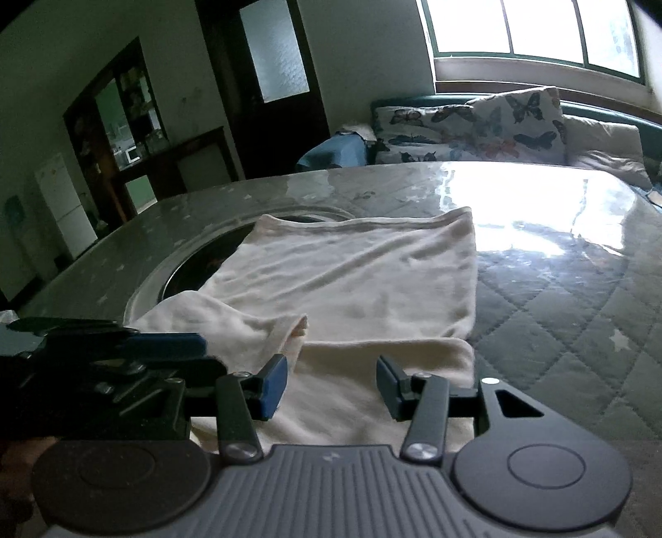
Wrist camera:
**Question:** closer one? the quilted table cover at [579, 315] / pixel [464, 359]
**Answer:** Pixel [464, 359].

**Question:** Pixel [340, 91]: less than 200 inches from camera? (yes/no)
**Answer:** Yes.

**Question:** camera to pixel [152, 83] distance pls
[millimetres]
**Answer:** 2082 millimetres.

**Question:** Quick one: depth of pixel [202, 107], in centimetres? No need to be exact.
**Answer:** 215 centimetres.

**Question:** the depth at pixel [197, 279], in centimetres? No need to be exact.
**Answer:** 36 centimetres.

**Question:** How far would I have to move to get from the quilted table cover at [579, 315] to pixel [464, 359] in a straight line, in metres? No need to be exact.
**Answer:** 0.12 metres.

